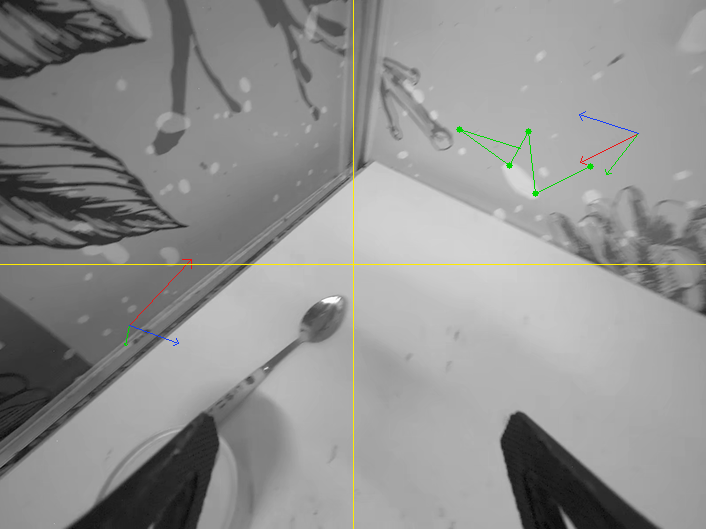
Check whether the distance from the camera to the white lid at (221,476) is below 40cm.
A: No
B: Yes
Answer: B
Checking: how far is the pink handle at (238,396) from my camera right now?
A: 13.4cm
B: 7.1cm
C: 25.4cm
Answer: C
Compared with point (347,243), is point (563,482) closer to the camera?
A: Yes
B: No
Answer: A
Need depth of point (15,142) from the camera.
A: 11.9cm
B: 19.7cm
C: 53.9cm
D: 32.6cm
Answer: B
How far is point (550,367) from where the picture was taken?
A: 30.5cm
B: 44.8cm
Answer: A
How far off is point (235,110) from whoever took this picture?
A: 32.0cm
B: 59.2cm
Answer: A
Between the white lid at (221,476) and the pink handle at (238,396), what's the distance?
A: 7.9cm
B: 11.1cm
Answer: A
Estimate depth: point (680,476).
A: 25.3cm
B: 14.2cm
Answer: A
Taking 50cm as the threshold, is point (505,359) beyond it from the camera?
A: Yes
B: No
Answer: B
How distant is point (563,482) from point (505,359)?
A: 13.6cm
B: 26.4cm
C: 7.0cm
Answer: B
